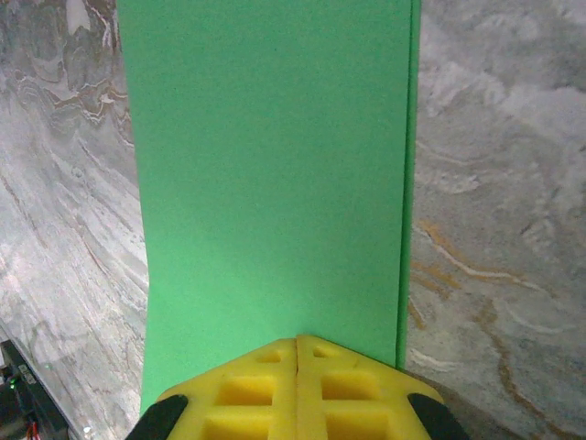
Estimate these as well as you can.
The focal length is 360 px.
Of the two, point column 278, row 171 and point column 86, row 373, the one nearest the camera is point column 278, row 171.
Of the two, point column 38, row 141 and point column 339, row 183, the one nearest the camera is point column 339, row 183.
Of the two, point column 31, row 47 and point column 397, row 212, the one nearest the camera is point column 397, row 212.
